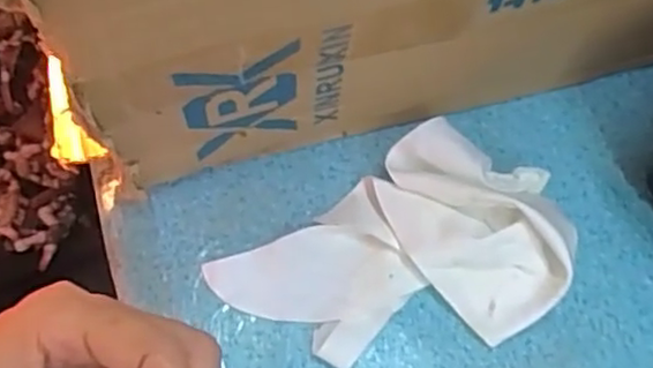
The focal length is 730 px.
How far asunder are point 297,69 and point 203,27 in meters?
0.06

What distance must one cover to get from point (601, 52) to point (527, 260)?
0.11 meters

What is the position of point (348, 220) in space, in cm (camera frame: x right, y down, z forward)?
(1.1, 1.8, 35.8)

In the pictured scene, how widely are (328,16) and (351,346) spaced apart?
0.15 m

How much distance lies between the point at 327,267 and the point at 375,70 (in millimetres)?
96

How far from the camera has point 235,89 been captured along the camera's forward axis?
11.74 inches

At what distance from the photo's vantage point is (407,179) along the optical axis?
0.35 m

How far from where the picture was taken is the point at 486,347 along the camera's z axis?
34.4 cm

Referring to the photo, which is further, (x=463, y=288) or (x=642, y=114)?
(x=642, y=114)

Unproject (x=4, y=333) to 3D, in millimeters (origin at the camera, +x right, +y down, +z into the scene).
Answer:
(-99, 46, 225)

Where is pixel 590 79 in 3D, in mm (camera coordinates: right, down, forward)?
(146, -58, 407)

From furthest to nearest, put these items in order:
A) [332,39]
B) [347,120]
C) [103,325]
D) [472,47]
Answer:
[347,120] → [472,47] → [332,39] → [103,325]

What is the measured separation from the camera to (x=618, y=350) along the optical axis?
34.7cm

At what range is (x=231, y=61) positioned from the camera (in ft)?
0.89

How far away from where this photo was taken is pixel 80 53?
0.23 m

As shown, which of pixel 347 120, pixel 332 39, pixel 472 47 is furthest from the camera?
pixel 347 120

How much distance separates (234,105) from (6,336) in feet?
0.43

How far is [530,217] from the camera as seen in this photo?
0.33 m

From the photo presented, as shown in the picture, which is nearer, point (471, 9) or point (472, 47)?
point (471, 9)

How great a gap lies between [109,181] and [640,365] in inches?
10.74

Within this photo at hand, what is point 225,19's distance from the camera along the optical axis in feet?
0.81

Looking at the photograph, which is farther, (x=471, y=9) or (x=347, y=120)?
(x=347, y=120)

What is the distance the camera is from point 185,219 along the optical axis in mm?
365
